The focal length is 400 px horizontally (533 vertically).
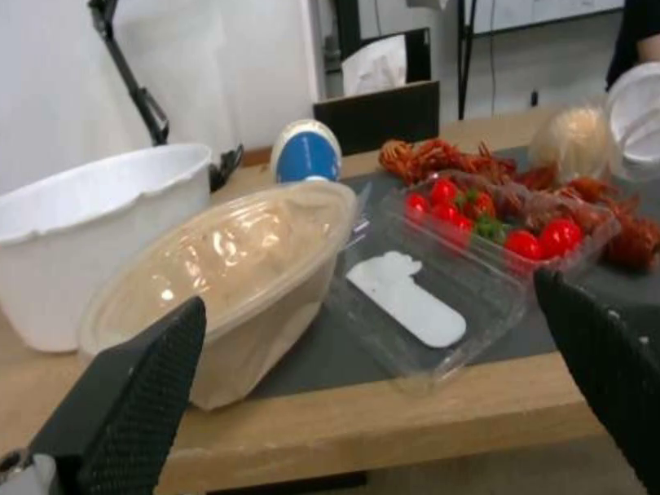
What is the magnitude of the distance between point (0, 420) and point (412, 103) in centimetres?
64.8

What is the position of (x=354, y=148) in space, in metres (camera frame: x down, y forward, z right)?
(-0.135, 0.733, 0.044)

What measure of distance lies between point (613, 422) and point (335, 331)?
225 millimetres

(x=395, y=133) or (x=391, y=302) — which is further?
(x=395, y=133)

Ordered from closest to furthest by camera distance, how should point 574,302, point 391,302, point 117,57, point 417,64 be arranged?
point 574,302
point 391,302
point 117,57
point 417,64

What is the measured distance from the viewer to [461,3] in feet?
7.721

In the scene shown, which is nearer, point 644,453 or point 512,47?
point 644,453

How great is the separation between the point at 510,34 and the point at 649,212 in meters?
2.621

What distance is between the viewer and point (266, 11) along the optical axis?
0.723 meters

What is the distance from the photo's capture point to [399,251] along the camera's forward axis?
0.368m

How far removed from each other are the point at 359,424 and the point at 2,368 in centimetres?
32.7

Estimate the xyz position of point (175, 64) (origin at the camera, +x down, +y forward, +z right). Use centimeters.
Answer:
(-27.2, 79.1, -30.6)

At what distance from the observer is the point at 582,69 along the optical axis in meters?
2.723

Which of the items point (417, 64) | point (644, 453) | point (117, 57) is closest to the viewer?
point (644, 453)

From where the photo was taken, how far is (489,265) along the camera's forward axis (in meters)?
0.300

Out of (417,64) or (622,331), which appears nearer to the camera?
(622,331)

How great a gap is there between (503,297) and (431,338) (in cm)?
5.8

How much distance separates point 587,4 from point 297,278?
2.942 m

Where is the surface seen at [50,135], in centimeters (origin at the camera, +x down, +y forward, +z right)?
(-17.4, 82.5, -58.0)

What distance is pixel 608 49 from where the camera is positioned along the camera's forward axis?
2673 mm

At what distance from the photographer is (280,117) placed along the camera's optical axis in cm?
78.4

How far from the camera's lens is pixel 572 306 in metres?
0.100

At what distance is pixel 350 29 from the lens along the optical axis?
35.76 inches
